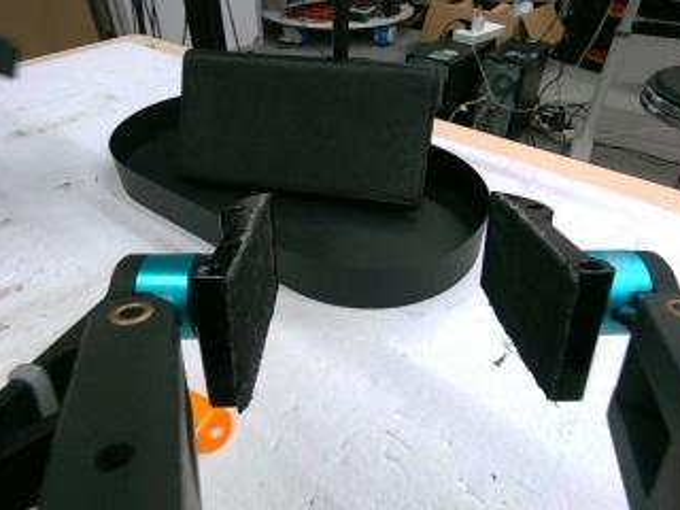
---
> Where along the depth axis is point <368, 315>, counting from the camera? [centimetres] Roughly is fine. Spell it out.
twenty-five centimetres
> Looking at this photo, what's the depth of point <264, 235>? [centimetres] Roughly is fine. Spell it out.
eleven centimetres
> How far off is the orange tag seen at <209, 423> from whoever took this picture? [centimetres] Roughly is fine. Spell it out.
twenty centimetres
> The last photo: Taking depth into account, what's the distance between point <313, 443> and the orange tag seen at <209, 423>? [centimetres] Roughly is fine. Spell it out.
five centimetres
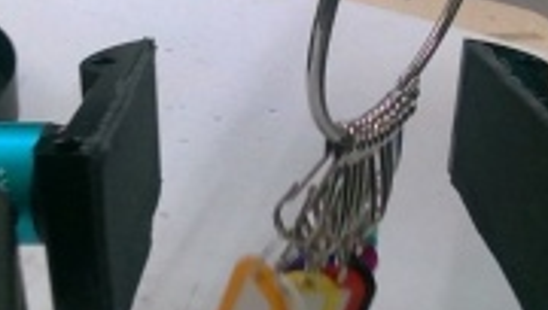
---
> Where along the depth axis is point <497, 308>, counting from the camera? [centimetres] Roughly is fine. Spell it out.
twenty-nine centimetres
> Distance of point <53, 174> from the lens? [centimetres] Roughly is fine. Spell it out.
seven centimetres
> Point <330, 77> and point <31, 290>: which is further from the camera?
point <330, 77>
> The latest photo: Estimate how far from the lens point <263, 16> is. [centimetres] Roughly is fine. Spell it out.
forty-six centimetres
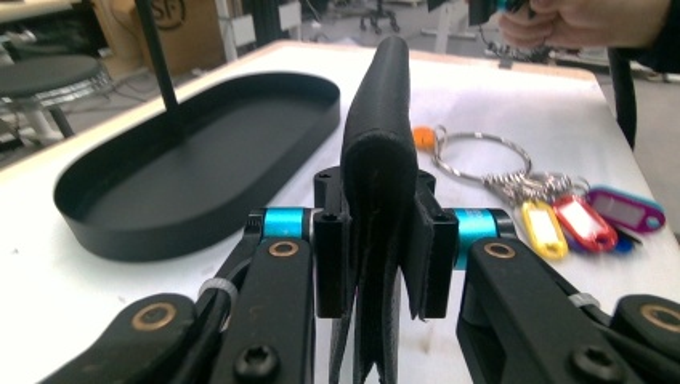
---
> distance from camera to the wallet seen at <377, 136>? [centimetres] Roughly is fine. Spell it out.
eight centimetres
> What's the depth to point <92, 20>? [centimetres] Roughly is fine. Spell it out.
two hundred thirty-four centimetres
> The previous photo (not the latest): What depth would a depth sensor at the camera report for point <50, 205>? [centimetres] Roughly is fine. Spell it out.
eight centimetres
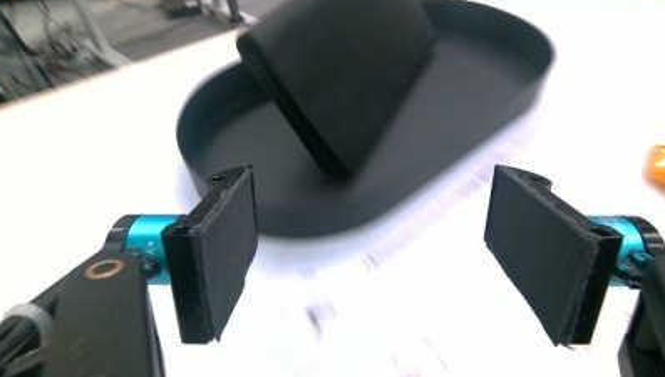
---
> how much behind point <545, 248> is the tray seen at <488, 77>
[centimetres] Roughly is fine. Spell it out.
twenty-two centimetres
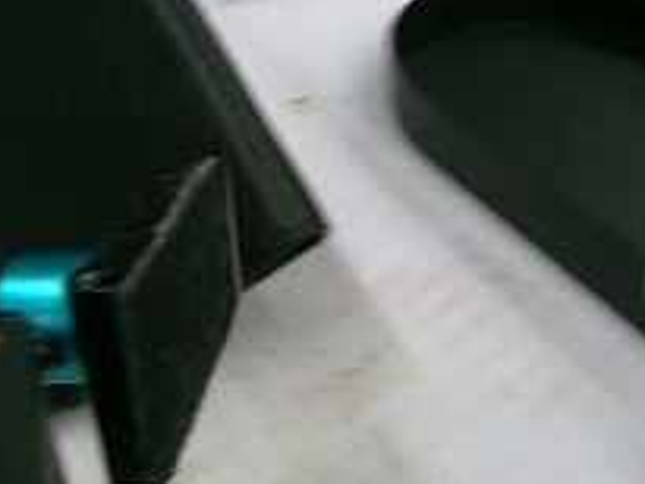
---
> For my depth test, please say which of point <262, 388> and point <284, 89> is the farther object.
point <284, 89>
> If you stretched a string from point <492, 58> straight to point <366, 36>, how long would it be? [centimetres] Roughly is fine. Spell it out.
seven centimetres
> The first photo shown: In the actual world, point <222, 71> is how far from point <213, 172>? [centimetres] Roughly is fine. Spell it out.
seven centimetres
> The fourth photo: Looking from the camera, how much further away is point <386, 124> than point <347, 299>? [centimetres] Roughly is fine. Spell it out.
nine centimetres
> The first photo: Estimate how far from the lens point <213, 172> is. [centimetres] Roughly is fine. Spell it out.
thirty-four centimetres
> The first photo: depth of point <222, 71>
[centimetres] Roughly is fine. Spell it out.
thirty-three centimetres
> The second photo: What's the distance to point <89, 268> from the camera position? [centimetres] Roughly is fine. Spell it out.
eight centimetres
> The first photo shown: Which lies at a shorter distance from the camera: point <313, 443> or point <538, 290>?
point <538, 290>
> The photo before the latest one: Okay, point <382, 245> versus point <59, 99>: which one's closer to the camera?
point <382, 245>
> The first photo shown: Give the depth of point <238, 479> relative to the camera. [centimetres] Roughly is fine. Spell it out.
eighteen centimetres
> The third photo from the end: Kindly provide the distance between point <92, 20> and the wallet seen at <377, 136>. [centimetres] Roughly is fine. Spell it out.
three hundred five centimetres
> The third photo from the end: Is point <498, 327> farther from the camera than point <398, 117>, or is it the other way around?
point <398, 117>
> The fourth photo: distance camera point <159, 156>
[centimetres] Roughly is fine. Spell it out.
twenty-four centimetres
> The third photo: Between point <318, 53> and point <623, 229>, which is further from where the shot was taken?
point <318, 53>
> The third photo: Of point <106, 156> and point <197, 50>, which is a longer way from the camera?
point <197, 50>
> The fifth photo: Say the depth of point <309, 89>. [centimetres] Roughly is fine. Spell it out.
thirty-two centimetres
